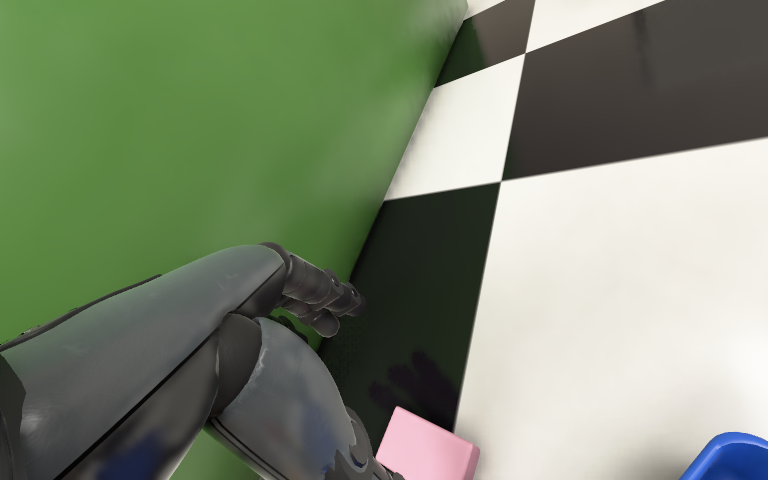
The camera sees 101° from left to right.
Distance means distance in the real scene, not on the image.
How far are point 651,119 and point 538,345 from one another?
0.199 metres

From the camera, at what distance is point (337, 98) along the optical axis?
11.98 inches

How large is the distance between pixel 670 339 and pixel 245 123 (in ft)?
0.924

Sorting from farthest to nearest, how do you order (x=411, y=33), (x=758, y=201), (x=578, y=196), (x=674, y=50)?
(x=411, y=33) > (x=674, y=50) > (x=578, y=196) > (x=758, y=201)

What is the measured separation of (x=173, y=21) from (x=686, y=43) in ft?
1.300

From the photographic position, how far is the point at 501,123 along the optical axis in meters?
0.338

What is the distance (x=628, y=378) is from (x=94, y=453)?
0.198m

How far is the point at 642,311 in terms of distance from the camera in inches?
6.67

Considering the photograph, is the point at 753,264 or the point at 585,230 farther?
the point at 585,230

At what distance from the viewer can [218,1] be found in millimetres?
215

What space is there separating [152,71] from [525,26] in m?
0.476

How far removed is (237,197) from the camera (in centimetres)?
21.8

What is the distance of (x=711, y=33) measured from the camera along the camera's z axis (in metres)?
0.265

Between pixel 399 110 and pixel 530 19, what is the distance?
256mm

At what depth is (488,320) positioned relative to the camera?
0.210 metres

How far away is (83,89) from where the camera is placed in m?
0.157

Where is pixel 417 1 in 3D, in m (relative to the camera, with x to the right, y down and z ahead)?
(0.047, -0.336, 0.448)

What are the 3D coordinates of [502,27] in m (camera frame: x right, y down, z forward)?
(0.182, -0.327, 0.490)

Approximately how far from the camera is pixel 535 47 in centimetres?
40.0

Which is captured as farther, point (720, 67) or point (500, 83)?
point (500, 83)

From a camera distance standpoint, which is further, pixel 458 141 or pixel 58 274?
pixel 458 141

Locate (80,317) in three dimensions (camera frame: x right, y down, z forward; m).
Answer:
(-0.060, 0.015, 0.063)

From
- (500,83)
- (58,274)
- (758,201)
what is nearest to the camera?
(58,274)
